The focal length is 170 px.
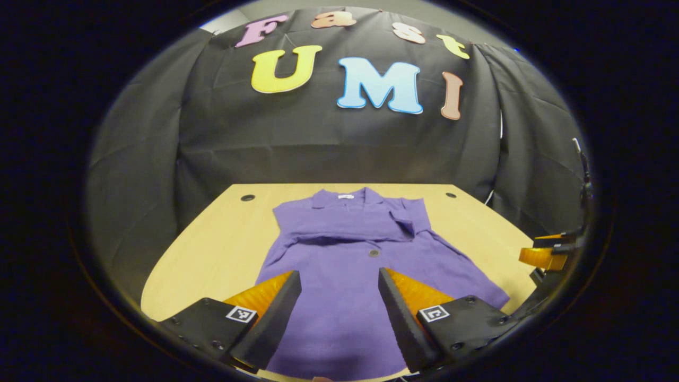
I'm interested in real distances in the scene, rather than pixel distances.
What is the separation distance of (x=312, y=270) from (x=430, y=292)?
0.850ft

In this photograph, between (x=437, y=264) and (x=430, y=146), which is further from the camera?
(x=430, y=146)

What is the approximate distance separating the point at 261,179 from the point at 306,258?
24.14 inches

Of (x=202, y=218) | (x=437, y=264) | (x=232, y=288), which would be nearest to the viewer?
(x=232, y=288)

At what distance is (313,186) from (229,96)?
716mm

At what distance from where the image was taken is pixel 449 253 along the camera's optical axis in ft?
1.049

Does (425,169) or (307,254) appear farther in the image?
(425,169)

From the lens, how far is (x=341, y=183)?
80.6 centimetres

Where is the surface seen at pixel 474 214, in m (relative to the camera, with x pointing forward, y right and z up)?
(0.511, 0.535, -0.085)

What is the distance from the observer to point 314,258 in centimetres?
33.2

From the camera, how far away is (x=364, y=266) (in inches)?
12.28

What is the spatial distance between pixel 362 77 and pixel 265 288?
2.756 feet

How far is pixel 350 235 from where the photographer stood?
381 mm

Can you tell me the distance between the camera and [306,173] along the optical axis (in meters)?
0.776

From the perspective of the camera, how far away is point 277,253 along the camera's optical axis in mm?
333

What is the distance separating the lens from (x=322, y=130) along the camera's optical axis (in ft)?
2.268

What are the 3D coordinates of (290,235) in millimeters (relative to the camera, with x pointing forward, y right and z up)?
(383, -117, -110)

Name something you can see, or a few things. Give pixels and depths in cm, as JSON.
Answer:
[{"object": "purple garment", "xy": [350, 266], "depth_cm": 31.4}]
